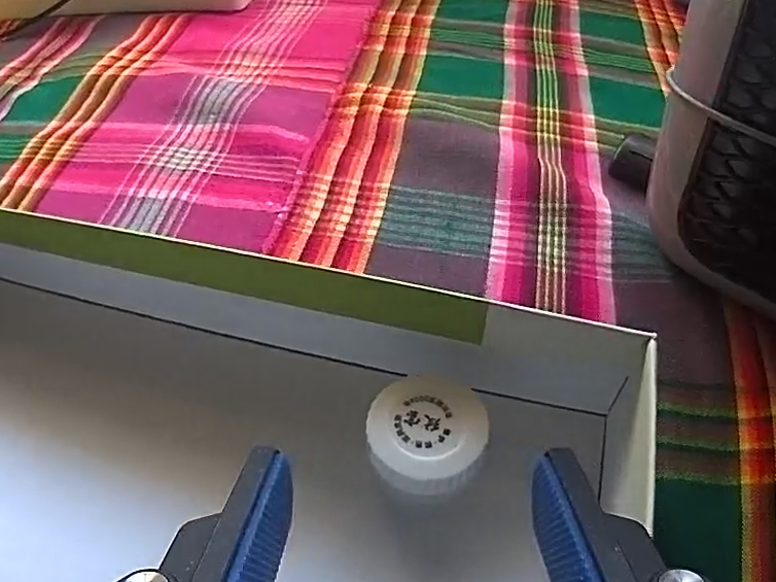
Q1. Horizontally in the photo, is the path from the box at (206, 253) to the small white bottle to the right or to the left?
A1. Right.

Q2. Does the small white bottle come in wider than 50 mm?
A2. No.

Q3. To drag the small white bottle across to the box at (206, 253), does it go up or down in the image?
A3. Up.

